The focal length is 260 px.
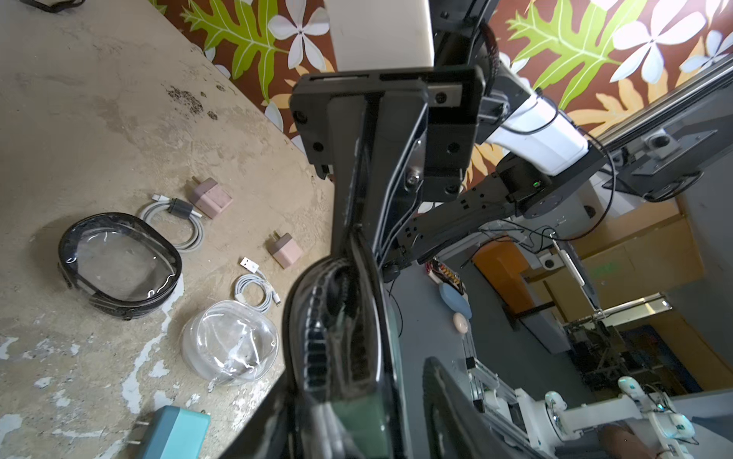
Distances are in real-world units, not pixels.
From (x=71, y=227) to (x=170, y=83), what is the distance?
324 millimetres

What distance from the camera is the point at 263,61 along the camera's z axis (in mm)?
617

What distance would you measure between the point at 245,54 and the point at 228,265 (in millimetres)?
509

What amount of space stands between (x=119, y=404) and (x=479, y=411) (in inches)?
29.14

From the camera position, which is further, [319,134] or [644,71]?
[644,71]

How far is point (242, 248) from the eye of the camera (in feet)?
1.331

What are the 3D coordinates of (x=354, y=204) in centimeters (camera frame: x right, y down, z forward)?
(-0.5, -1.0, 10.5)

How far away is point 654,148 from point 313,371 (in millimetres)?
859

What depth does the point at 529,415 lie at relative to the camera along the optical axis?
2.604 feet

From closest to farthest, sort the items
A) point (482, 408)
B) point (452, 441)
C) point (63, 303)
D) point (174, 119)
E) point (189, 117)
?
point (452, 441) < point (63, 303) < point (174, 119) < point (189, 117) < point (482, 408)

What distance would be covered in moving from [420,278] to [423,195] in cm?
67.8

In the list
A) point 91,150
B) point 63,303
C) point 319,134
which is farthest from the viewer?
point 91,150

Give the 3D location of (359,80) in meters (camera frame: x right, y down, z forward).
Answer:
(-0.003, -0.071, 0.130)

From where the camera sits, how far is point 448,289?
85.5cm

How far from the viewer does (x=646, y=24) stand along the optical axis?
494mm

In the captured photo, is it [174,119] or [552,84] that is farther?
[552,84]

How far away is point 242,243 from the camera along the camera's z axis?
1.340 feet

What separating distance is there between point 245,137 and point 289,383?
0.560 m

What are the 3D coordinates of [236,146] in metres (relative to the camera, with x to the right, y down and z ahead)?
(-0.254, -0.152, 0.499)

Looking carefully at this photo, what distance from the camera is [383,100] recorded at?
117 millimetres

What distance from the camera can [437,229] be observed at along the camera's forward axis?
444mm

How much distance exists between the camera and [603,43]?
0.517 m

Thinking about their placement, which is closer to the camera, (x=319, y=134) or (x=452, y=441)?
(x=452, y=441)
